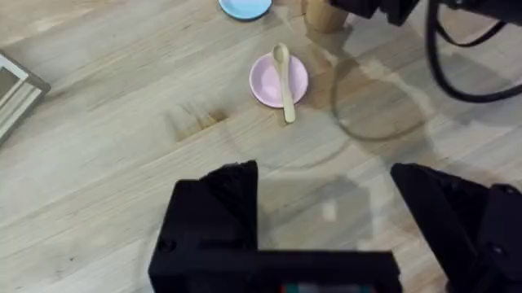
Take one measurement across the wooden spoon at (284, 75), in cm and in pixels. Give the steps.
Real span ~ 11.1 cm
Endpoints: (278, 42), (294, 120)
Span in pixels = sqrt((294 - 278)**2 + (120 - 42)**2) = 80 px
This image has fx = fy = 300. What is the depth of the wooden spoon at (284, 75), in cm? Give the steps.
Depth = focal length * real span / span in pixels = 300 * 11.1 / 80 = 41.6 cm
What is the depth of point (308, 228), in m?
0.379
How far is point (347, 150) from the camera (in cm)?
39.8
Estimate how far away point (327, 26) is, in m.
0.411
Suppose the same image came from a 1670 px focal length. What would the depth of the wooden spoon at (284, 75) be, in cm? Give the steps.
Depth = focal length * real span / span in pixels = 1670 * 11.1 / 80 = 231.7 cm
